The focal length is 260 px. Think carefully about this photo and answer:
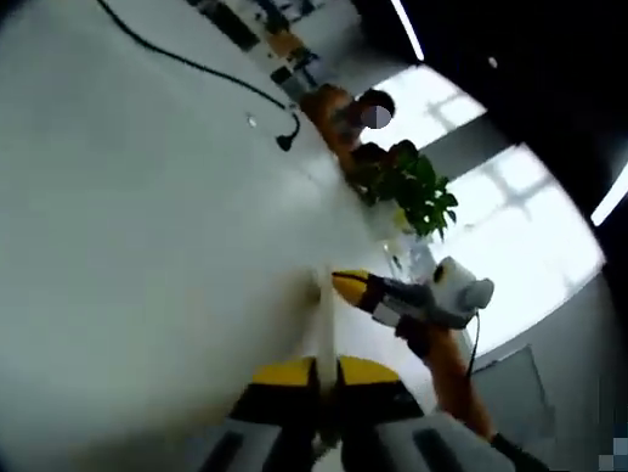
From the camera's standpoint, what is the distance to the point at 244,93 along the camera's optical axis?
42.9 cm

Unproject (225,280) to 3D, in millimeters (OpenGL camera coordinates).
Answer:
(-59, -29, -160)

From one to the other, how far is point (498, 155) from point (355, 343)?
10.488ft

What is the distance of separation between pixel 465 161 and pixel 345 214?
9.040 feet

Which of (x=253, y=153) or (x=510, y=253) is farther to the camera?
(x=510, y=253)

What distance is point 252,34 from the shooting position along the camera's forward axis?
75.20 inches

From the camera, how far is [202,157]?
0.679ft

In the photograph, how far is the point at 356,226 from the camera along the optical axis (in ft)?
2.097

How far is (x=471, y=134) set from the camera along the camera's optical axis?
2.604 metres

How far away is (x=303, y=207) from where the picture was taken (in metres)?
0.368

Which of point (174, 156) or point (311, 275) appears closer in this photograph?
point (174, 156)

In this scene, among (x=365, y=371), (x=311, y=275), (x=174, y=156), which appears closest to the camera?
(x=365, y=371)

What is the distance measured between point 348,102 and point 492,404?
301.3 centimetres

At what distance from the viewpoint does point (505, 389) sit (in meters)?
1.696

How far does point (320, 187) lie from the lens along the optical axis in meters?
0.521

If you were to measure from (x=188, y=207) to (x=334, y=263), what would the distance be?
0.762 feet

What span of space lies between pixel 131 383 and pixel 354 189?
99.8cm

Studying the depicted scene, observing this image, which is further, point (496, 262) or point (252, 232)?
point (496, 262)

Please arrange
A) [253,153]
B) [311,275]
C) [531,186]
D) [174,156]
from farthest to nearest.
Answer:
[531,186] > [253,153] > [311,275] > [174,156]

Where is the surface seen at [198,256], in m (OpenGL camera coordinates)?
(-0.073, -0.012, -0.149)

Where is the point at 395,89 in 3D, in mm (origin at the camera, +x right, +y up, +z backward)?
(1265, 2368, -3445)

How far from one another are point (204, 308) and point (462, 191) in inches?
117.90

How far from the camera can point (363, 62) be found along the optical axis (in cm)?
396.0
